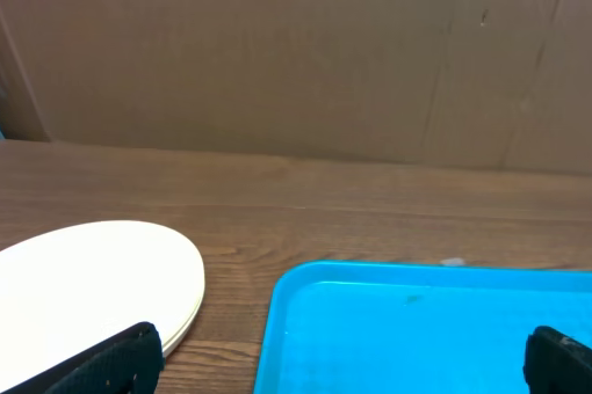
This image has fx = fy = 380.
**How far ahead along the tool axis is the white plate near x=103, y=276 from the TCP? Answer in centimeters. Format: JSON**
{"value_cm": 20.5}

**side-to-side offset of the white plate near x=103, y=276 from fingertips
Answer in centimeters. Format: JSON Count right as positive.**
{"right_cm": -21.7}

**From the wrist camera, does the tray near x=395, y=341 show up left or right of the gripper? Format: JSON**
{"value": "right"}

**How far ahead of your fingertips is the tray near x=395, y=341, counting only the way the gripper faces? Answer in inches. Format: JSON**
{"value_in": 6.1}

